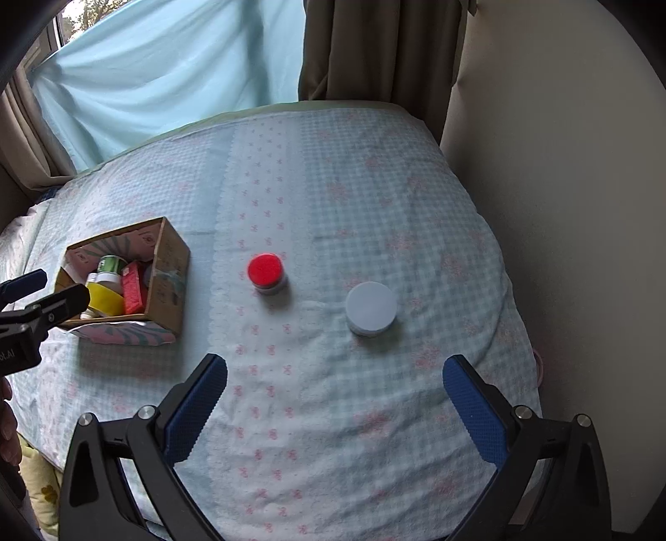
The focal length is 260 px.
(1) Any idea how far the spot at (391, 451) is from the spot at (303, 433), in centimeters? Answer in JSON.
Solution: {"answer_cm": 11.0}
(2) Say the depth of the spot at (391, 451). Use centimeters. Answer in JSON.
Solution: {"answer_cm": 25.6}
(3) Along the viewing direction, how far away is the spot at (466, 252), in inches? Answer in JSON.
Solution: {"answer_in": 14.9}
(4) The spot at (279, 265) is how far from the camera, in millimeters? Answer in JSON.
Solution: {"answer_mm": 336}
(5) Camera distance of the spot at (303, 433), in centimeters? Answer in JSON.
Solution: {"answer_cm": 27.2}
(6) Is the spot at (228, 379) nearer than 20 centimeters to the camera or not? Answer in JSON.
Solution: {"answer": false}
